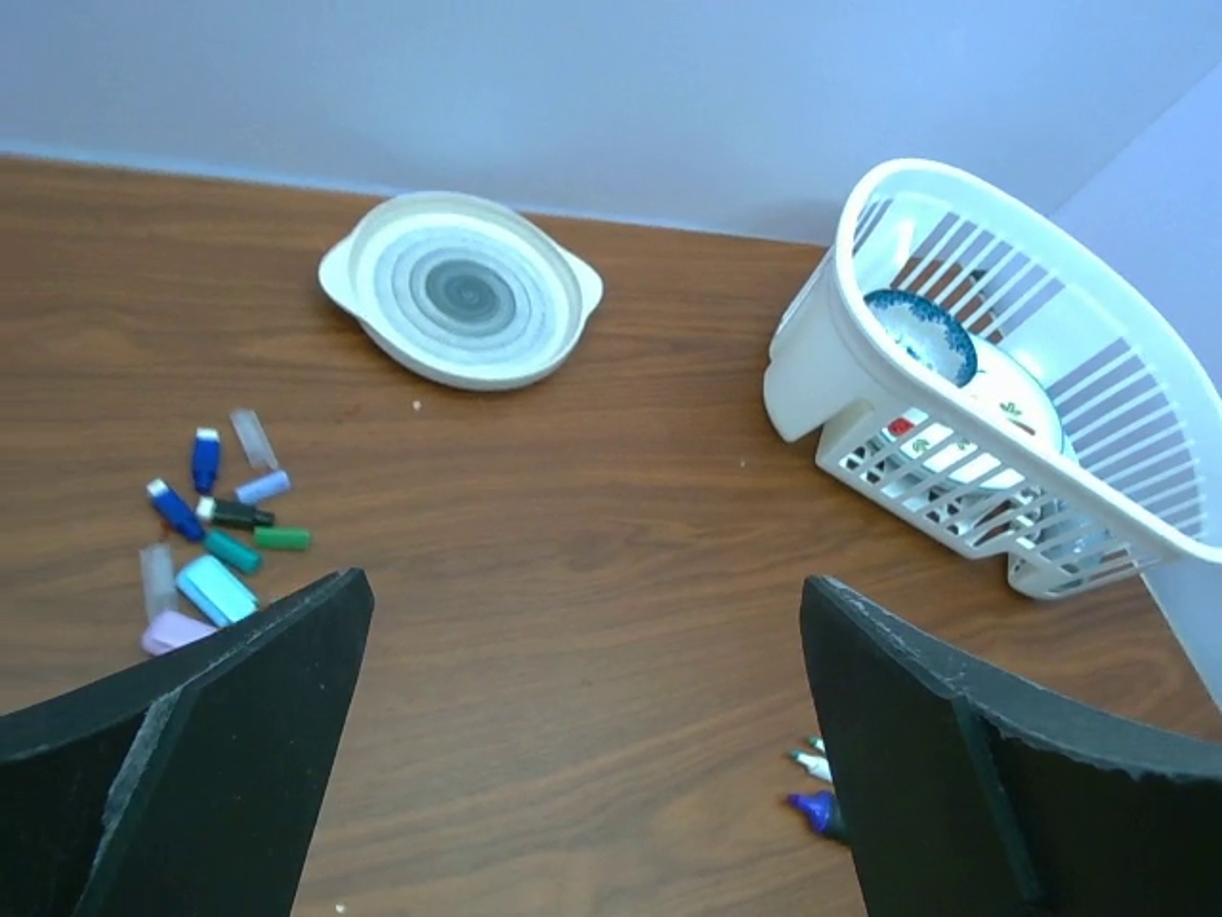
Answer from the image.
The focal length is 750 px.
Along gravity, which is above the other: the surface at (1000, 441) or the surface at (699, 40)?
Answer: surface at (699, 40)
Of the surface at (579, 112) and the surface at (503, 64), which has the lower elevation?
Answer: surface at (579, 112)
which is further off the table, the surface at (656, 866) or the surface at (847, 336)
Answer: surface at (847, 336)
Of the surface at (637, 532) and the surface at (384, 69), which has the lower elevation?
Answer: surface at (637, 532)
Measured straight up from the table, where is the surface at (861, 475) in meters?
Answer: 0.033
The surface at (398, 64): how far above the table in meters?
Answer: 0.110
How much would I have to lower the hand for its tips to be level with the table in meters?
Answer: 0.320
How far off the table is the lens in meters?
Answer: 0.451
